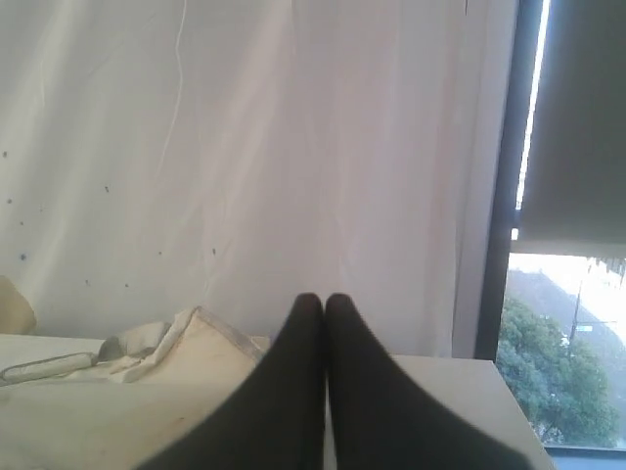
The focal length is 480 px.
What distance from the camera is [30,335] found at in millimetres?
885

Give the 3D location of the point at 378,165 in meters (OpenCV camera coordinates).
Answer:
(0.109, -0.079, 0.794)

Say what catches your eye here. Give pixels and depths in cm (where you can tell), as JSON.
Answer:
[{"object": "window", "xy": [567, 324]}, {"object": "bag", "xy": [177, 357], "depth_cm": 66.7}]

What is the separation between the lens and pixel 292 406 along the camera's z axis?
0.07 m

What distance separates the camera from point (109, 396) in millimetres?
562

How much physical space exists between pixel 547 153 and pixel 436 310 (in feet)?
1.10

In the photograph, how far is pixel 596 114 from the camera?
82.4cm

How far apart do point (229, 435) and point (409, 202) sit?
76.6cm

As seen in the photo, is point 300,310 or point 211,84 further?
point 211,84

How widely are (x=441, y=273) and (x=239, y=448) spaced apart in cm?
81.6

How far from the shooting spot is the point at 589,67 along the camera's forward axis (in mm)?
809

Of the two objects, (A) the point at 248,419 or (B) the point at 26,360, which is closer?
(A) the point at 248,419

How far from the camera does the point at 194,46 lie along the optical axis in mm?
760

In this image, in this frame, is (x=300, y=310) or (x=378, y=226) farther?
(x=378, y=226)

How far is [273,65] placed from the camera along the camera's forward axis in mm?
761

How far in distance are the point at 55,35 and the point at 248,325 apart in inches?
22.57

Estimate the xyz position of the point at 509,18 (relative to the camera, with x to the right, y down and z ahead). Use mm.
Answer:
(298, -296, 736)

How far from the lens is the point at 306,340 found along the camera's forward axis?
93 mm
